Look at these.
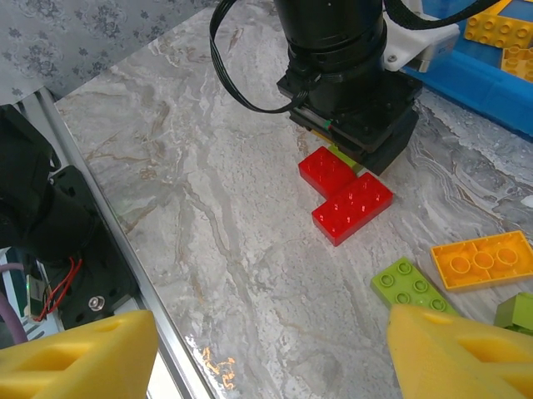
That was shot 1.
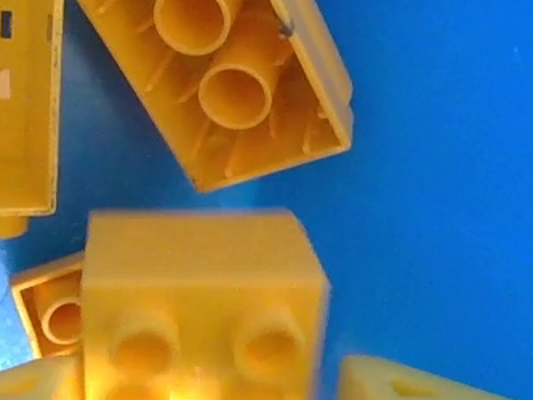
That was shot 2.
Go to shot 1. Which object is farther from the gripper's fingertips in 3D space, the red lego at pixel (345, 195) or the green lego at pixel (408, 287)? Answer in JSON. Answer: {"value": "red lego"}
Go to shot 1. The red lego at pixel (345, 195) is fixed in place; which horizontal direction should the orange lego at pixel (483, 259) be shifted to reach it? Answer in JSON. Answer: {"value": "left"}
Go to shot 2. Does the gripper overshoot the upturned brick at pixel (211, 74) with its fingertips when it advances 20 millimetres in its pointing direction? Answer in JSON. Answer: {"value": false}
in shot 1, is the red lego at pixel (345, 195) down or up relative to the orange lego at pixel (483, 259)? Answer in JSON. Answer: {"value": "up"}
